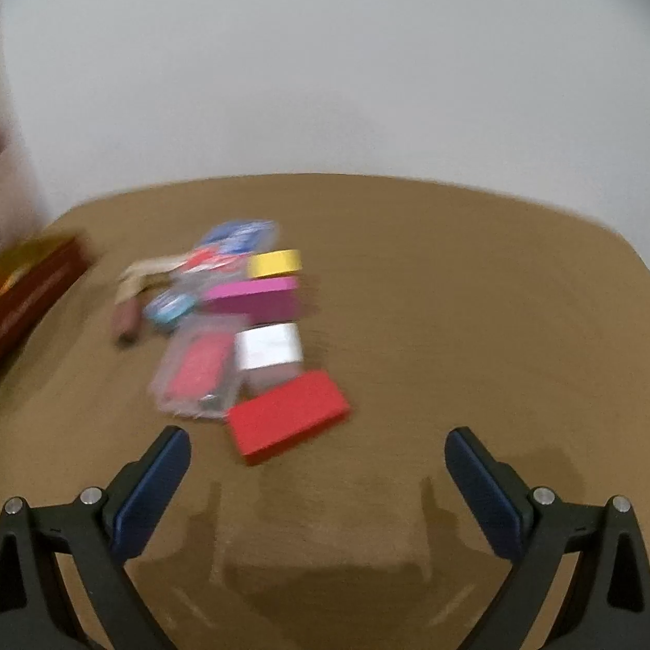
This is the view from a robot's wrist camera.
Q: Seen from the camera, does the yellow box located at (276, 262) have to move closer or farther to get over to the red box located at (287, 423)?
A: closer
Q: In the image, to move the red box located at (287, 423) to the pink box located at (252, 298), is the direction down or up?
A: up
Q: To place the yellow box located at (276, 262) at the red box located at (287, 423), would a person move it down or up in the picture?
A: down
Q: Tell me the move, in the camera's own directions (left/right, up/down, forward/back), that brings the red box located at (287, 423) to where the white box located at (268, 348) is. No need to be exact.
A: 1 centimeter left, 4 centimeters up and 2 centimeters forward
